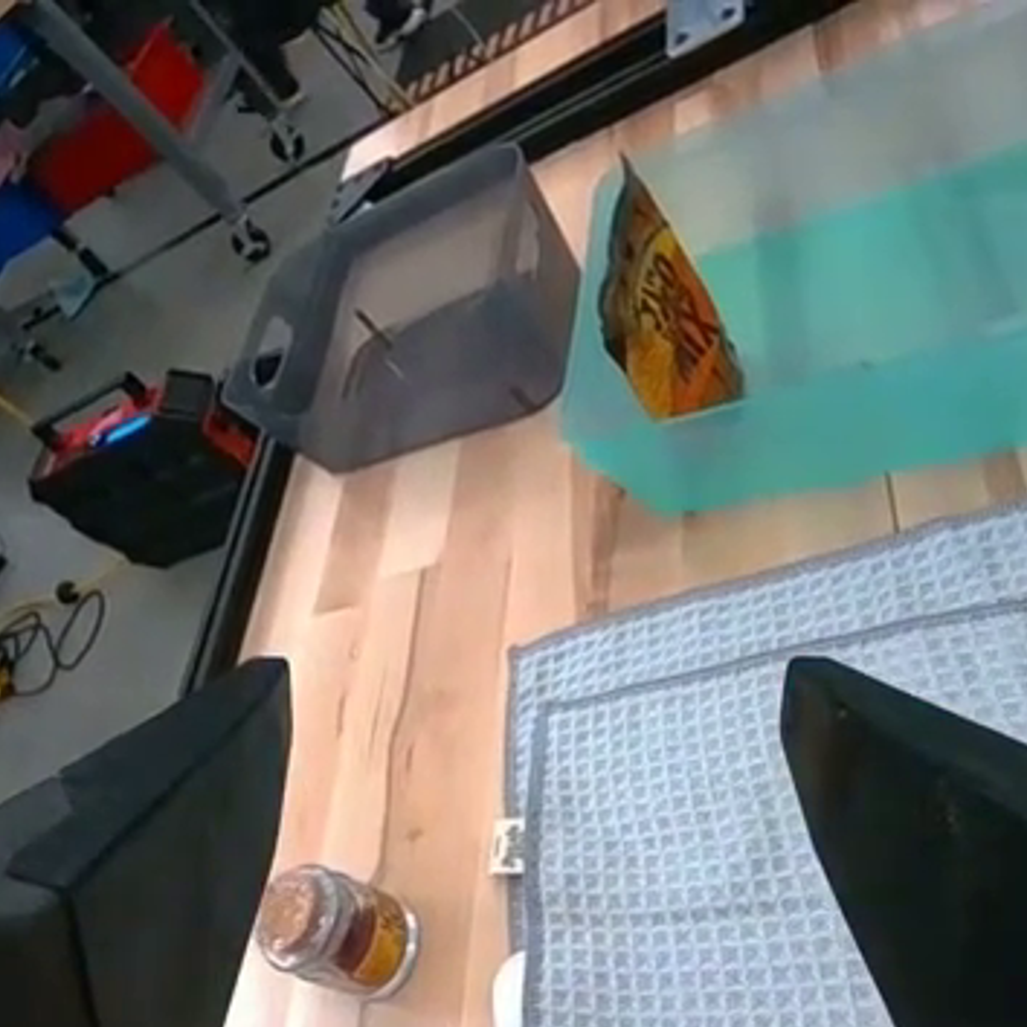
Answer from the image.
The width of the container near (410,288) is twenty-one centimetres.
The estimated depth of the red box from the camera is three hundred centimetres.
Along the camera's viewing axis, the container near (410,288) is sixty-three centimetres out.
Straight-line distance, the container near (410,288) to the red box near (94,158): two hundred eighty-two centimetres.
